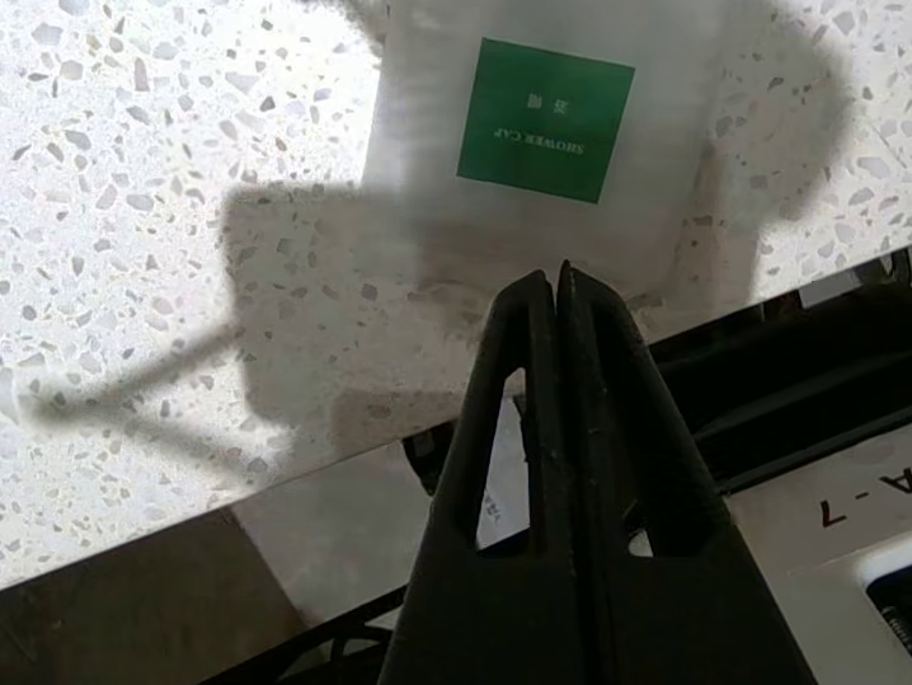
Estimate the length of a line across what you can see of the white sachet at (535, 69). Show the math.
Actual size: about 6.3 cm
Opposite edges: (386, 48), (713, 95)
Size in the image = sqrt((713 - 386)^2 + (95 - 48)^2) = 330 px
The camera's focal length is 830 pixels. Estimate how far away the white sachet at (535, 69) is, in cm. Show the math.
Depth = focal length * actual size / size in the image = 830 * 6.3 / 330 = 15.8 cm
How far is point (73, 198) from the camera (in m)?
0.17
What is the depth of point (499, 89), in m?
0.16
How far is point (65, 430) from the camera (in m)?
0.19
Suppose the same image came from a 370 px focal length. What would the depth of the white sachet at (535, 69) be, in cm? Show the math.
Depth = focal length * actual size / size in the image = 370 * 6.3 / 330 = 7.1 cm
